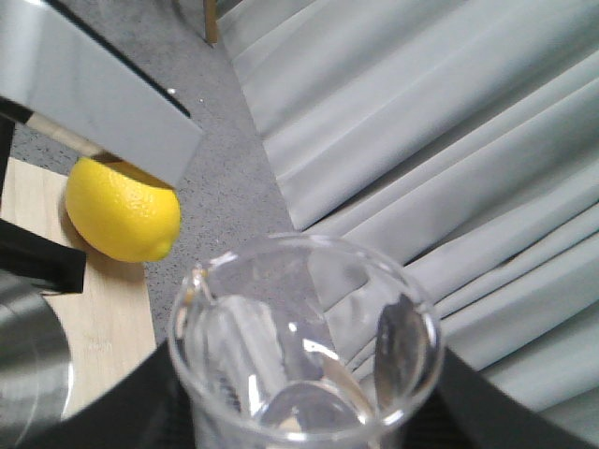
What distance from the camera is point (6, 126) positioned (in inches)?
6.20

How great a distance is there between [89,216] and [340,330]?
9.37 inches

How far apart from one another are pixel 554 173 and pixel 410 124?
0.187 metres

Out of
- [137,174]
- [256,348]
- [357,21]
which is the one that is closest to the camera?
[256,348]

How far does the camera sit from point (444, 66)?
2.046 feet

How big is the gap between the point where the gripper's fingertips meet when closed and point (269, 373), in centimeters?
1.4

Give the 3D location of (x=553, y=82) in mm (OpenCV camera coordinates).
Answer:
(292, -154, 539)

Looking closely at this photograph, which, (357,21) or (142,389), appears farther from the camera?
(357,21)

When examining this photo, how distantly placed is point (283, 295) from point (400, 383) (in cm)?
4.2

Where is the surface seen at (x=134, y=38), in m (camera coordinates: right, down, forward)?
(-0.217, -0.226, 0.594)

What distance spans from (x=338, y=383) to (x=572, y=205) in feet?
1.559

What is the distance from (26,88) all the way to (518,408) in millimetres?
105

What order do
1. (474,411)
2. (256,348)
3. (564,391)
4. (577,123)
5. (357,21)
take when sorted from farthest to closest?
(357,21) → (577,123) → (564,391) → (256,348) → (474,411)

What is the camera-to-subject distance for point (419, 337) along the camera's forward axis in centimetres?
8.6

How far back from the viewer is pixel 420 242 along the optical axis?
610 mm

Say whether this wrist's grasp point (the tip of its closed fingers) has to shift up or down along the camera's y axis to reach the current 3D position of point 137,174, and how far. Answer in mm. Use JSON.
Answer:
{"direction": "up", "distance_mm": 43}

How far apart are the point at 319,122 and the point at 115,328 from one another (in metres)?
0.516

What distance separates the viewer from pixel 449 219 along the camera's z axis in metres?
0.596

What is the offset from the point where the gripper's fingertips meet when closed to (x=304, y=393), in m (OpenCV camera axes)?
(0.000, 0.017, 0.008)

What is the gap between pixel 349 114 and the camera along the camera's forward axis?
2.376ft

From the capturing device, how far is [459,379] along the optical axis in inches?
3.05

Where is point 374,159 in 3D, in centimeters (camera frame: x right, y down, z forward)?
(10.2, -7.8, 65.1)

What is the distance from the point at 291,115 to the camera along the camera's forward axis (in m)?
0.776

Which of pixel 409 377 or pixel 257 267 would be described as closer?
pixel 409 377

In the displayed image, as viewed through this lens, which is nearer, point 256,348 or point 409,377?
point 409,377

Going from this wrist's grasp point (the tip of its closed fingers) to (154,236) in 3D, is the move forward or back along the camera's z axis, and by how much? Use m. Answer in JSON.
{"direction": "forward", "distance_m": 0.191}

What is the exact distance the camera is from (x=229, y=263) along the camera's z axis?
0.107m
